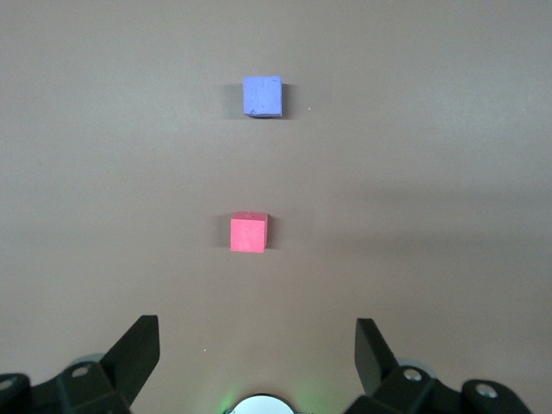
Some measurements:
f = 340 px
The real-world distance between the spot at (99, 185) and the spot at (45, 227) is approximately 15 cm.
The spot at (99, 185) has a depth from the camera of 64 cm.
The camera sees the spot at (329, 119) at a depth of 60 cm.
